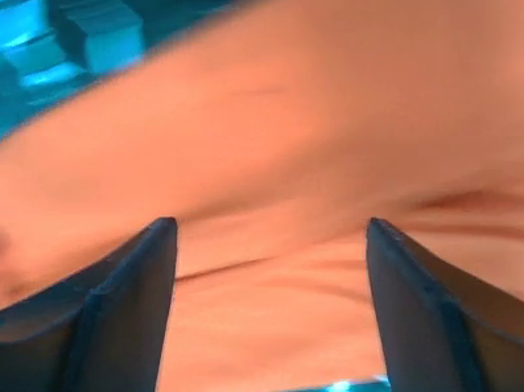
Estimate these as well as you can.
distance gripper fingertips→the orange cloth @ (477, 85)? About 10.6 cm from the orange cloth @ (477, 85).
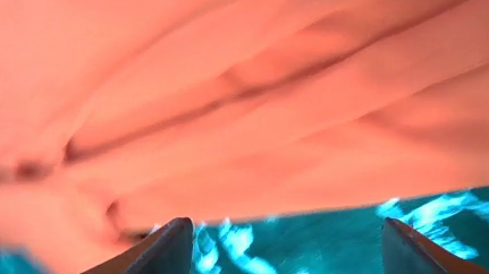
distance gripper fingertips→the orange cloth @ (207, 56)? About 11.7 cm from the orange cloth @ (207, 56).
